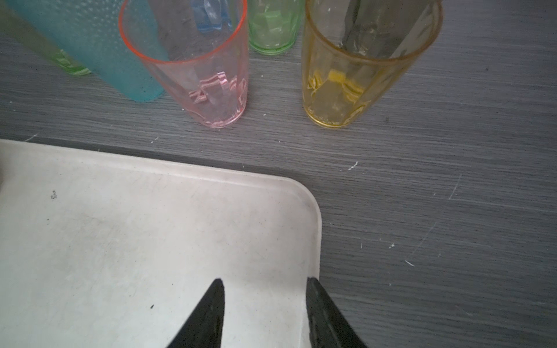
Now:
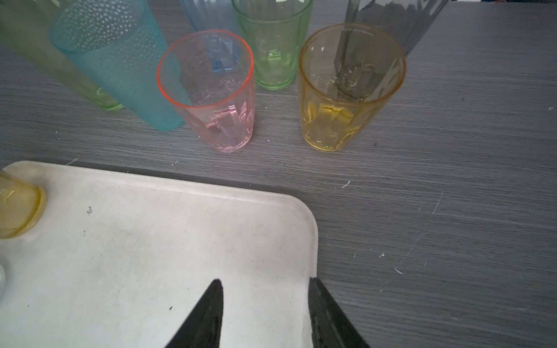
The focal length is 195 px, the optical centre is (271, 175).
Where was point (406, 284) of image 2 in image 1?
[418, 277]
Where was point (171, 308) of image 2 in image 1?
[152, 307]
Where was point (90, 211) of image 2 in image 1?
[54, 196]
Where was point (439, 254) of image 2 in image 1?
[455, 244]
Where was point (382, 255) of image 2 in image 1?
[392, 245]
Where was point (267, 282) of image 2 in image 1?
[263, 277]
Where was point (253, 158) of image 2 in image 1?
[246, 135]
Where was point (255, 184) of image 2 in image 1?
[249, 165]
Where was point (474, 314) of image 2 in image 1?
[491, 309]
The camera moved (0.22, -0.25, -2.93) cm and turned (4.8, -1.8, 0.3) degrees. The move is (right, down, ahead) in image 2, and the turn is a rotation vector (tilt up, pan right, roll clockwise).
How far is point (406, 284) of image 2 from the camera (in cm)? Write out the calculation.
Match in image 1: (418, 277)
Lens distortion: small, but non-square pixels can throw off triangulation
Estimated depth ~ 17.8 cm
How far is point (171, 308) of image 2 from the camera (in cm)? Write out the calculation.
Match in image 1: (152, 307)
Lens distortion: small, but non-square pixels can throw off triangulation
Estimated depth ~ 18.3 cm
